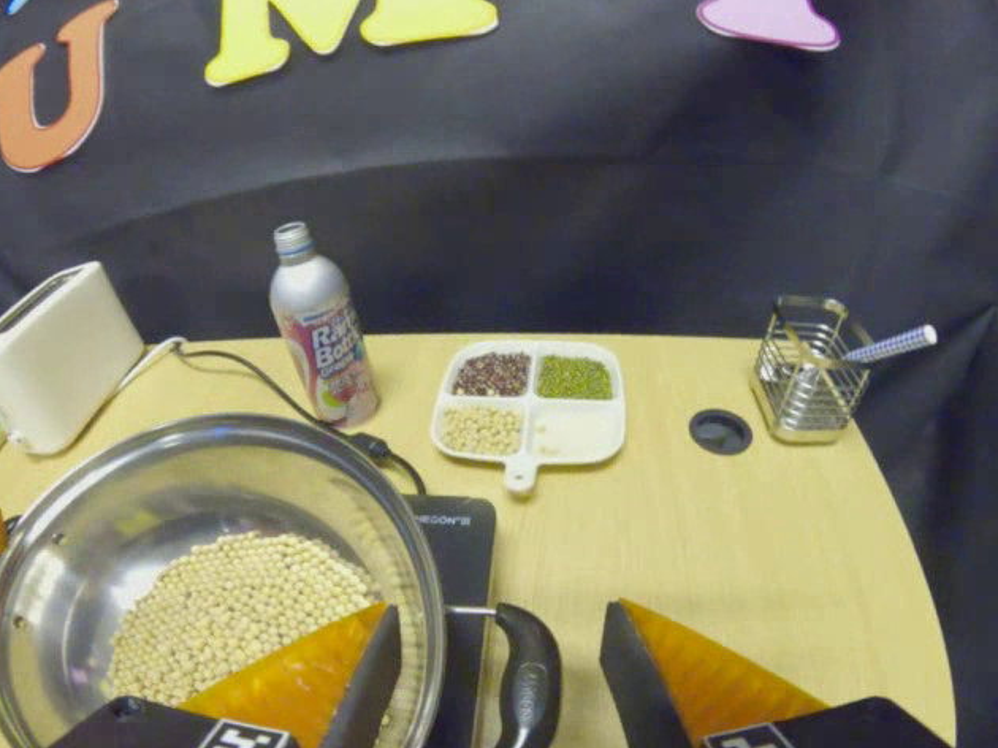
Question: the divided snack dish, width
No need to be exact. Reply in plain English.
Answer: Looks like 16 cm.

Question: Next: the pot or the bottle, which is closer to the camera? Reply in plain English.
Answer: The pot is in front.

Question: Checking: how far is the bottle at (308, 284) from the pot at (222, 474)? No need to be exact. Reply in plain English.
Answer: They're about 17 cm apart.

